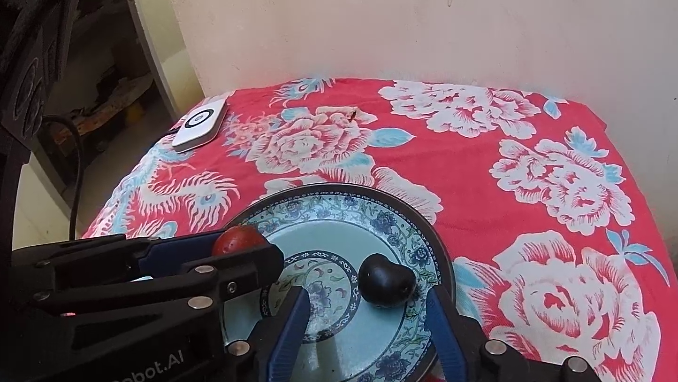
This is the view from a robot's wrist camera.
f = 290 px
width of the dark fruit in scene = 2.8 cm
the dark fruit compared to the plate, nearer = The dark fruit
